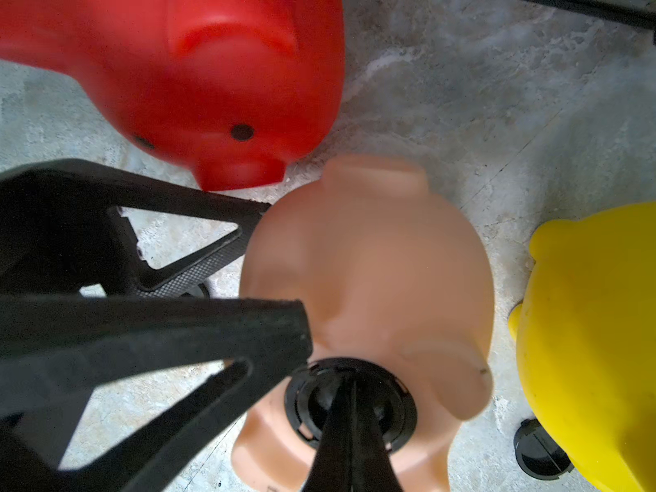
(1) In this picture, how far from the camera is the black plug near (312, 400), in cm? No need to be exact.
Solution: 9 cm.
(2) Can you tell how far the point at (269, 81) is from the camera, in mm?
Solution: 91 mm.
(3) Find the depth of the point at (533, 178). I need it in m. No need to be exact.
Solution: 0.15 m.
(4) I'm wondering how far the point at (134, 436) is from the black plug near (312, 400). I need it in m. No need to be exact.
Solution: 0.05 m.
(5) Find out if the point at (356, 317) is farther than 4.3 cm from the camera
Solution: Yep.
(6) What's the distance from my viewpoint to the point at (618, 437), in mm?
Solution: 81 mm.
